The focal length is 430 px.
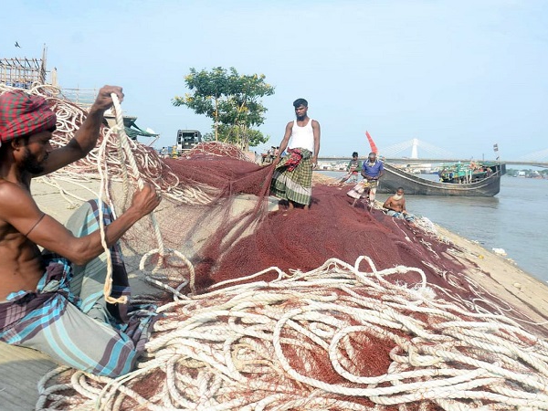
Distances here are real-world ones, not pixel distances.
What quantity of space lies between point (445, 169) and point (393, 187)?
5.90 meters

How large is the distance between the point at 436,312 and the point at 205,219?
2.19m

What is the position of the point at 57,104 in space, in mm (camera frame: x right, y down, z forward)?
(-3378, -1578, 6807)

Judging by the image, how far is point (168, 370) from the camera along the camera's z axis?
1.93 metres

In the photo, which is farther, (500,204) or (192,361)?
(500,204)

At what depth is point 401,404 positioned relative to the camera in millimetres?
1774

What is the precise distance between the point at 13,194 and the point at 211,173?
3860 millimetres

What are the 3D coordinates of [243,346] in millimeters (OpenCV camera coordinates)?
(-147, 678, 2087)

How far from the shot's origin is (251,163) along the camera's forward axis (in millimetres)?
5548

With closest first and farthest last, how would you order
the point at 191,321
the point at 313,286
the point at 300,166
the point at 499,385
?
the point at 499,385 → the point at 191,321 → the point at 313,286 → the point at 300,166

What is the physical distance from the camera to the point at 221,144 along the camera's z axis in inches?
441

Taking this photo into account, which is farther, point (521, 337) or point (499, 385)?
point (521, 337)

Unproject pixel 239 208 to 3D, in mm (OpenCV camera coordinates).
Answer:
(-326, 30, 4142)

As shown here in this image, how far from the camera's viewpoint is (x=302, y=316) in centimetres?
210

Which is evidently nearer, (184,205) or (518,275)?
(184,205)

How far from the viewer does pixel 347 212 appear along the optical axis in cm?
489

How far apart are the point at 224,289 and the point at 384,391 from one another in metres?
1.14

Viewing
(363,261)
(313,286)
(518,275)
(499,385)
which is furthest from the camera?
(518,275)

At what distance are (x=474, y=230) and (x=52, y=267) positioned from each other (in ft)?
44.7

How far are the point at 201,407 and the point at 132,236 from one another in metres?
1.76

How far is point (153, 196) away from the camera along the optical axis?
75.9 inches

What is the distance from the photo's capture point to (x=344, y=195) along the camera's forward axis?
5891mm

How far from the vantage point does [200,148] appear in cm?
1099
